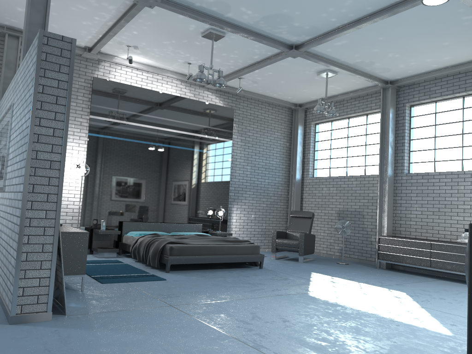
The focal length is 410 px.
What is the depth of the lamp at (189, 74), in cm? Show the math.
Edge pixels: (189, 62), (188, 80)
Real size ≈ 37.4 cm
Apparent size = sqrt((189 - 188)^2 + (80 - 62)^2) = 18 px
Distance from the camera = focal length * real size / apparent size = 410 * 37.4 / 18 = 851.9 cm
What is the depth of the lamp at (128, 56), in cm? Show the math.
Edge pixels: (129, 45), (129, 64)
Real size ≈ 35.8 cm
Apparent size = 64 - 45 = 19 px
Distance from the camera = focal length * real size / apparent size = 410 * 35.8 / 19 = 772.5 cm
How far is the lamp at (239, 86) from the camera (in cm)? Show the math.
Edge pixels: (241, 76), (238, 93)
Real size ≈ 36.9 cm
Apparent size = sqrt((241 - 238)^2 + (93 - 76)^2) = 17 px
Distance from the camera = focal length * real size / apparent size = 410 * 36.9 / 17 = 889.9 cm
